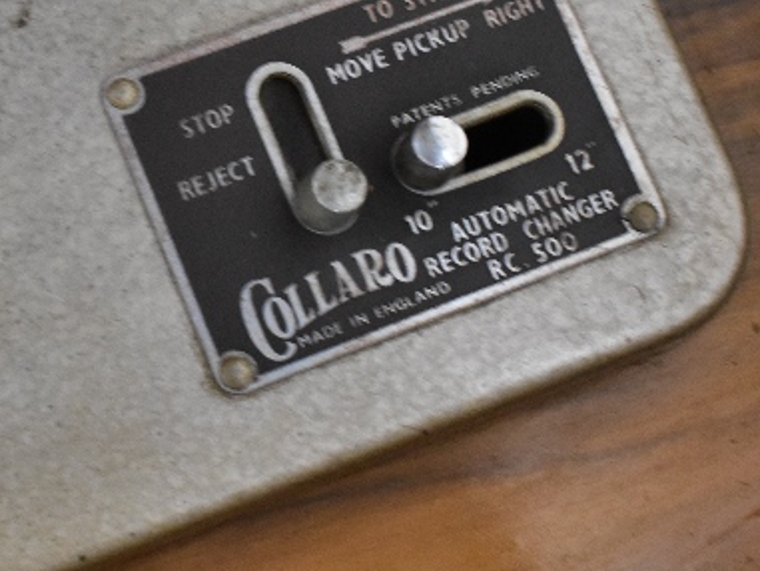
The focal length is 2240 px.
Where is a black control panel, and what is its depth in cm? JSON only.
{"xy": [380, 160], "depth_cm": 32.1}
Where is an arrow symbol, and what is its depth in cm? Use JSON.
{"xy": [417, 22], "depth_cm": 32.7}
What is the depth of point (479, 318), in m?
0.321
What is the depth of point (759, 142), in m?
0.336
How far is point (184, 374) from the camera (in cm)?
31.6
